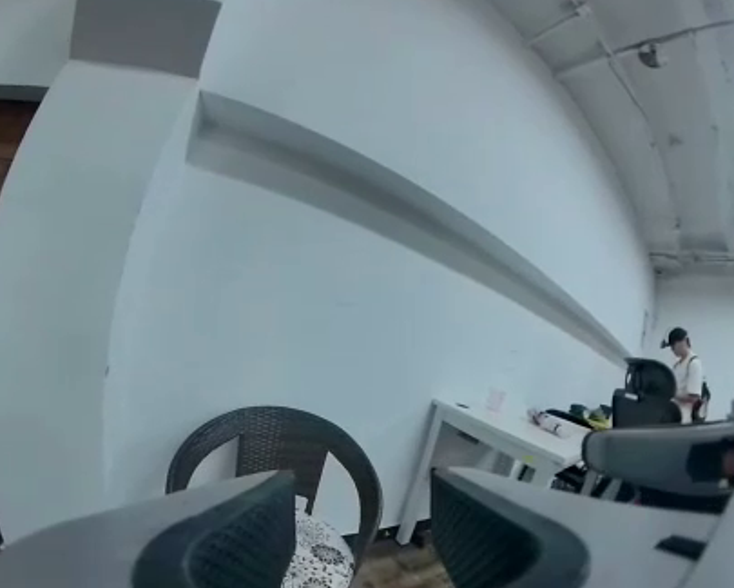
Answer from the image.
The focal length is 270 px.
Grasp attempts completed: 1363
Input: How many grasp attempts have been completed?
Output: 1363 grasp attempts have been completed.
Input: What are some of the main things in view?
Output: Chairs, a white table, a wall, a person
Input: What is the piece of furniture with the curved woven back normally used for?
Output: Sitting on
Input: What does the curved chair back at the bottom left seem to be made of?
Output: Woven wicker or rattan
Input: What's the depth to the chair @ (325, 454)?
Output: I'd estimate 74.6 centimetres.
